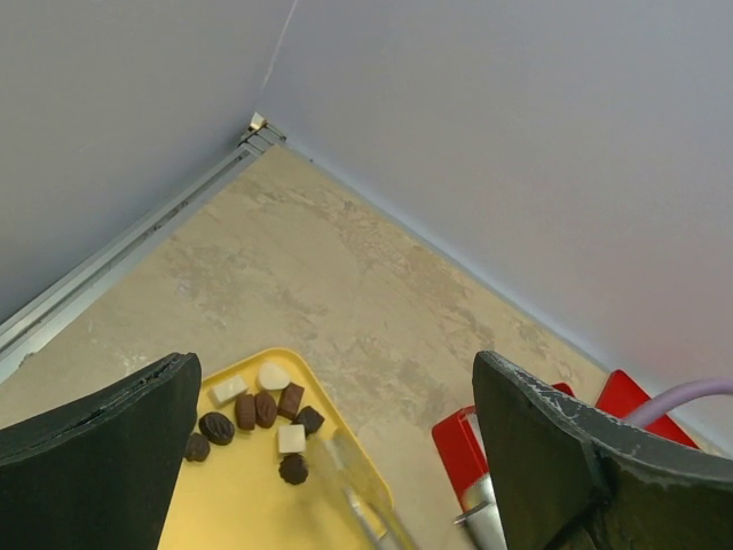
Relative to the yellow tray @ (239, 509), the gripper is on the right.
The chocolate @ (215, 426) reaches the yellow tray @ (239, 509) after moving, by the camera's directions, 2.7 centimetres right, 6.9 centimetres down and 1.9 centimetres back.
